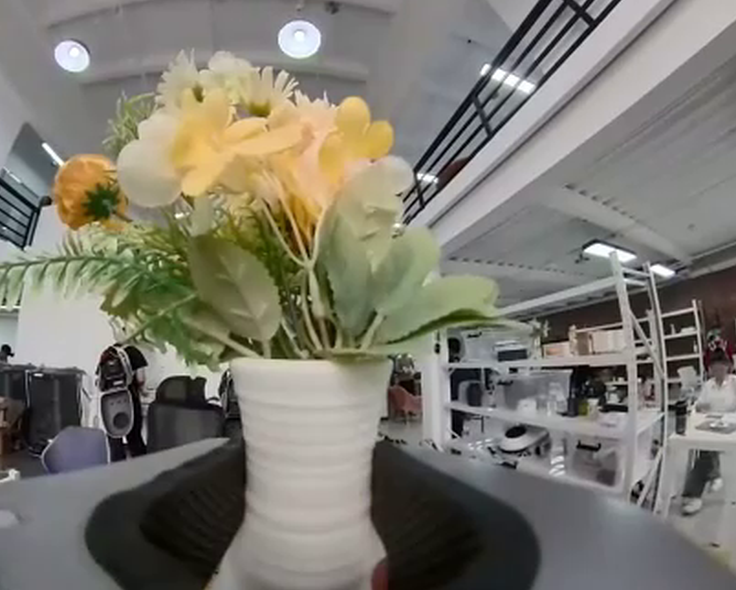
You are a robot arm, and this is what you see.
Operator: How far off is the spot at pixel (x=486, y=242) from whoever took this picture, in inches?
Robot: approximately 144.5 in
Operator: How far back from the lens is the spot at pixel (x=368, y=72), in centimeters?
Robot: approximately 472.8 cm
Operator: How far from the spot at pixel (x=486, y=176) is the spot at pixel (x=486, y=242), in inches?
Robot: approximately 59.3 in
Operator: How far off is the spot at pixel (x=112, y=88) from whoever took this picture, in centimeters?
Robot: approximately 319.5 cm
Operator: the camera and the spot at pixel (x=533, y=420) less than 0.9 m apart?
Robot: nope
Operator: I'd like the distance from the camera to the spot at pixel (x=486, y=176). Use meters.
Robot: approximately 2.298 m
